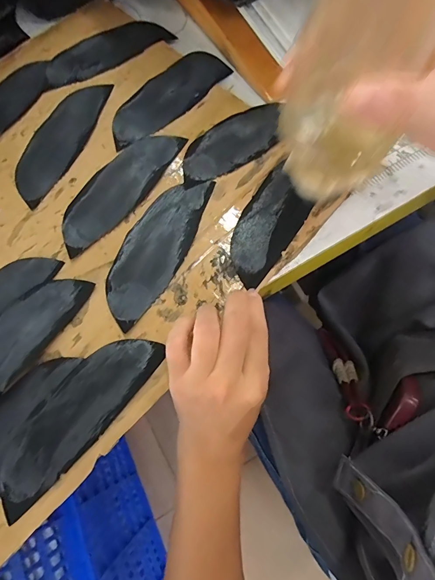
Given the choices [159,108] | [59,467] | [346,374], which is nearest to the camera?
[59,467]

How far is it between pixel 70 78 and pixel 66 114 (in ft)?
0.14

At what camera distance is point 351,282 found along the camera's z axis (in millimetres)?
450

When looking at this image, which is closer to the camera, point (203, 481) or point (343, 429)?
point (203, 481)

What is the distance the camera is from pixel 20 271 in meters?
0.28

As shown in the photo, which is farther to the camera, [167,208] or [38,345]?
[167,208]

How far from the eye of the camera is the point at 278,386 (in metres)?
0.38

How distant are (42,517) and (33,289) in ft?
0.52

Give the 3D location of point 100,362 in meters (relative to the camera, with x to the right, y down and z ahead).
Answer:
(-0.086, 0.054, 0.254)

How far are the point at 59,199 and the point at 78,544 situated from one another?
561mm

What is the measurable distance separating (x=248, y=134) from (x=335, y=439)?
1.008ft

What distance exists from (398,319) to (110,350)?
34.2 cm

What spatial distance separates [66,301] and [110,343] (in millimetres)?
50

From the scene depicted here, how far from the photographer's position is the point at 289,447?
35.4 centimetres

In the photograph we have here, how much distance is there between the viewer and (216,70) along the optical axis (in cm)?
33.5

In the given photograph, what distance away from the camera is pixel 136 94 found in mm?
327

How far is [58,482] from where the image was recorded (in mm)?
229

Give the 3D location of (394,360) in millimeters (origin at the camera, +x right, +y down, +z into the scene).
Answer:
(206, 83, 401)

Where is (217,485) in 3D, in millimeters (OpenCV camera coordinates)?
(0, 140, 247)

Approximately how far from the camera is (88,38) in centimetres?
35.5

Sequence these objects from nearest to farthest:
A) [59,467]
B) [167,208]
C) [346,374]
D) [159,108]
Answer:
[59,467] → [167,208] → [159,108] → [346,374]

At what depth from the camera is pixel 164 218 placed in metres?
0.29
